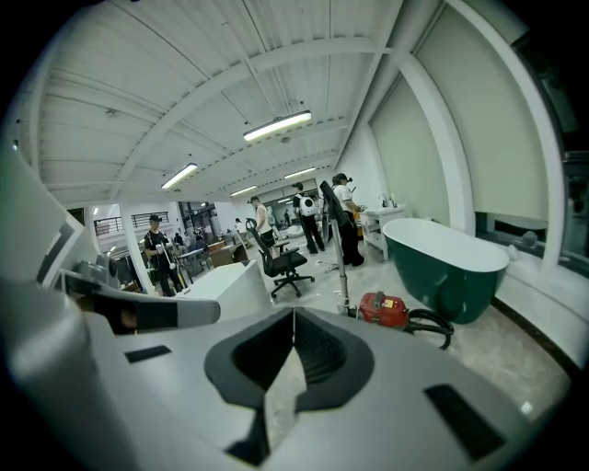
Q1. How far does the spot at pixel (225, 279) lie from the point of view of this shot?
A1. 1372 mm

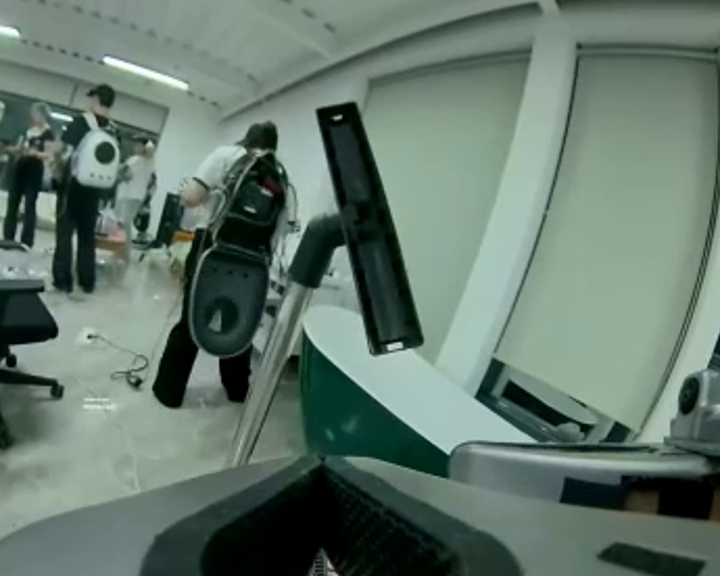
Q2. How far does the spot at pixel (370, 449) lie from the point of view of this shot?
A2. 1037 mm

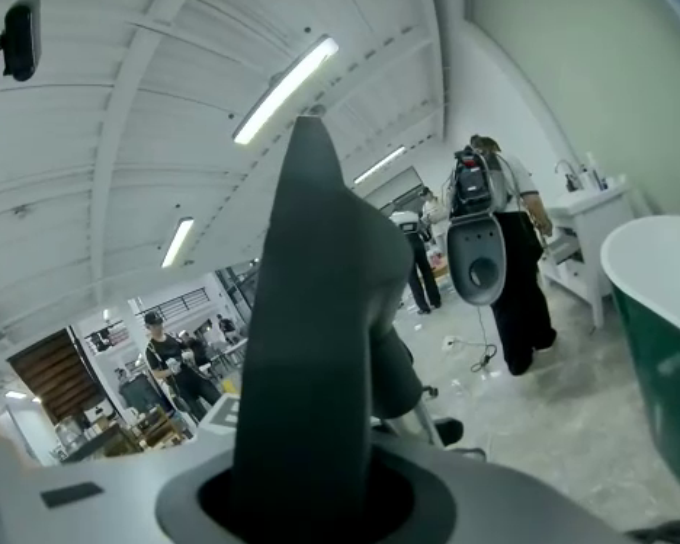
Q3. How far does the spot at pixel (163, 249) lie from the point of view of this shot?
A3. 3009 mm

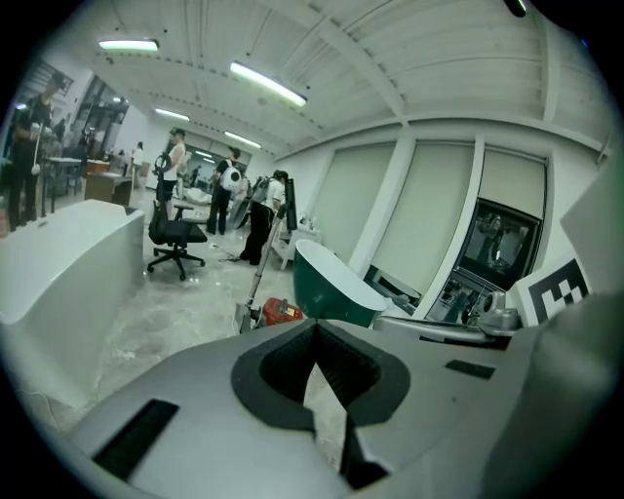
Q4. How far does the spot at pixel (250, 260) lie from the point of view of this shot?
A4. 2124 mm

